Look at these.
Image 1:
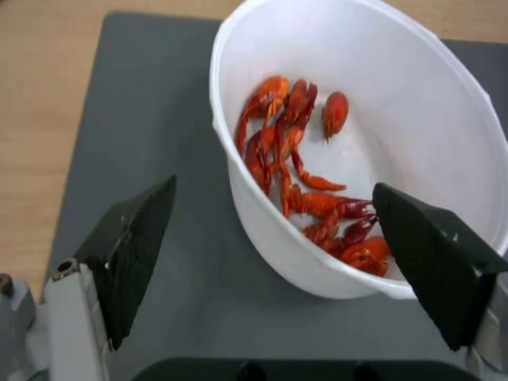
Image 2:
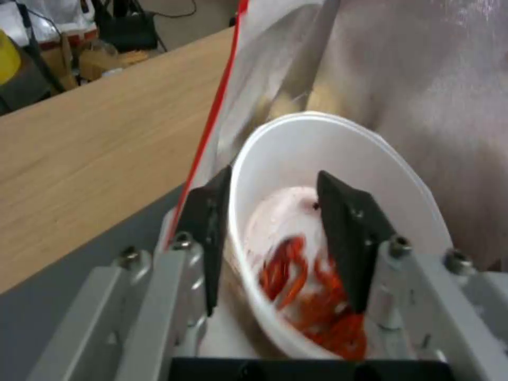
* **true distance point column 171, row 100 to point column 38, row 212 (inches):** 10.1
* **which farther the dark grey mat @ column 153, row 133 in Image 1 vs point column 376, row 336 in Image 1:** dark grey mat @ column 153, row 133 in Image 1
